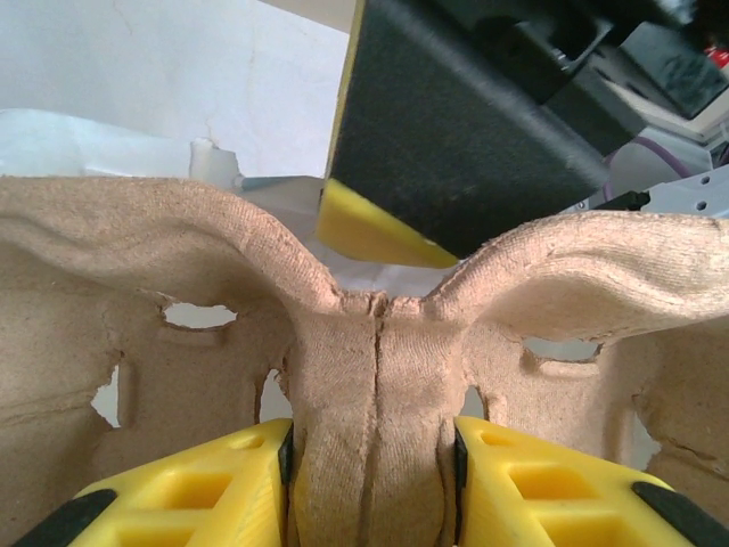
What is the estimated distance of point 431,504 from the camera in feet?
0.24

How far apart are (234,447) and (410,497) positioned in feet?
0.10

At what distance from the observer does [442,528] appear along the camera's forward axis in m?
0.07

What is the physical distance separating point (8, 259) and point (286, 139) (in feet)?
1.25

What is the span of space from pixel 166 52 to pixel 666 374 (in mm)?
503

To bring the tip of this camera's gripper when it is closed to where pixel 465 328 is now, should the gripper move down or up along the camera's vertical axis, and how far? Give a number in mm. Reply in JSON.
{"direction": "up", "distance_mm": 25}

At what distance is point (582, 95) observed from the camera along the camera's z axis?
8.5cm

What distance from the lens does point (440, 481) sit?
0.245 feet

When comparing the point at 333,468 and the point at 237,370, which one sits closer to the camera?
the point at 333,468

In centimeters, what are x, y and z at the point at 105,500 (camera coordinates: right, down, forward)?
(-3.5, 3.1, 6.0)

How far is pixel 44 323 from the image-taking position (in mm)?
105

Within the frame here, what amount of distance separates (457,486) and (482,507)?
0.02 meters

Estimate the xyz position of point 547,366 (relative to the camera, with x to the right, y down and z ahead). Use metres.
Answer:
(0.044, 0.022, 0.107)

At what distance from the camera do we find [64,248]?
0.08 metres

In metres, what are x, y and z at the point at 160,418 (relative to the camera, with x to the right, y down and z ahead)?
(-0.052, 0.037, 0.114)

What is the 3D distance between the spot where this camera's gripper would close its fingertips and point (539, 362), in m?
0.04

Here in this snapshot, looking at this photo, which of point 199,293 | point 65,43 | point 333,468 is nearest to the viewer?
point 333,468

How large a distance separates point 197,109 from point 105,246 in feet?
1.32

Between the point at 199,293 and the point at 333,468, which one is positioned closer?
the point at 333,468

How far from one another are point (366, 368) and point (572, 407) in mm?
63

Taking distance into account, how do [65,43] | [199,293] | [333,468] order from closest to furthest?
1. [333,468]
2. [199,293]
3. [65,43]

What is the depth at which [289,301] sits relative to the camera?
3.14 inches

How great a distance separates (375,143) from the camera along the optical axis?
89mm

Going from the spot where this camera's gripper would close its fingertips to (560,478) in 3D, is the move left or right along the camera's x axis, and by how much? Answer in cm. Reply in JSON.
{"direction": "right", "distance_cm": 2.9}

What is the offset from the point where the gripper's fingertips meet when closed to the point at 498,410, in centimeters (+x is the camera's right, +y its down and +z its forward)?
(2.9, -0.3, 1.0)

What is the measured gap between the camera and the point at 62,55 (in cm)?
41.9
